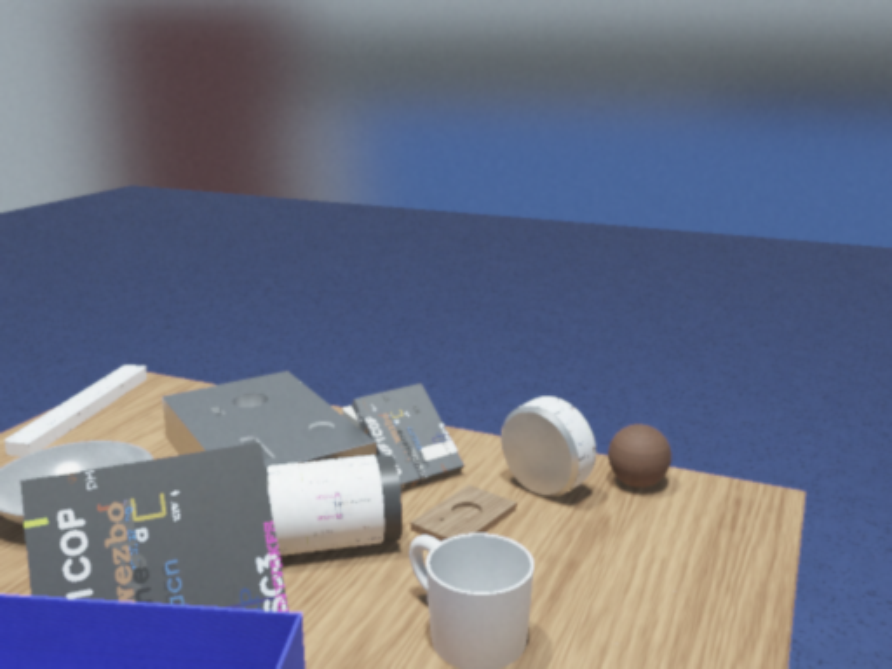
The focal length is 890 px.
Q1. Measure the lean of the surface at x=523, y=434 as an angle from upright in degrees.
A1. 0

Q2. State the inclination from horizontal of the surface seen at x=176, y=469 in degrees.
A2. 54

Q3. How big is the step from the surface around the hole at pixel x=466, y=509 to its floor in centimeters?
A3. 0.5

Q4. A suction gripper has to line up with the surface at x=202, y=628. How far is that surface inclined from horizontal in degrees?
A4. 90

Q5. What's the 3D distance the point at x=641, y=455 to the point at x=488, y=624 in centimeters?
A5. 27.4

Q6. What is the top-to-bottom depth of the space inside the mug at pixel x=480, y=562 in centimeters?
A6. 5.9

